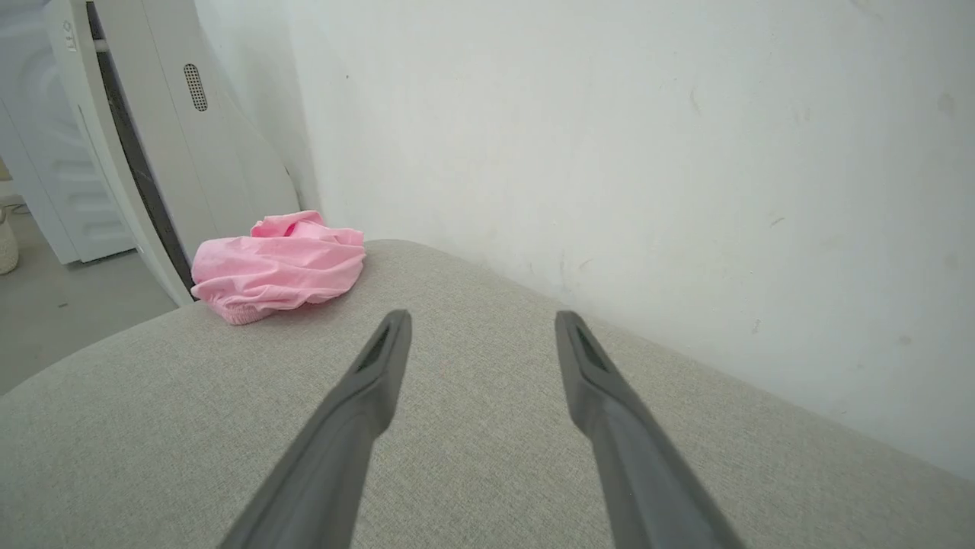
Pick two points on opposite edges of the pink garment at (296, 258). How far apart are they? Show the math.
True size ≈ 20.2 cm
Edges: (192, 287), (363, 240)
Apparent size = √((363 − 192)² + (287 − 240)²) = 177 px
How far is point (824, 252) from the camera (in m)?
0.380
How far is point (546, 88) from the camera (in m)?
0.499
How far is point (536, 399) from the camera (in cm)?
29.3
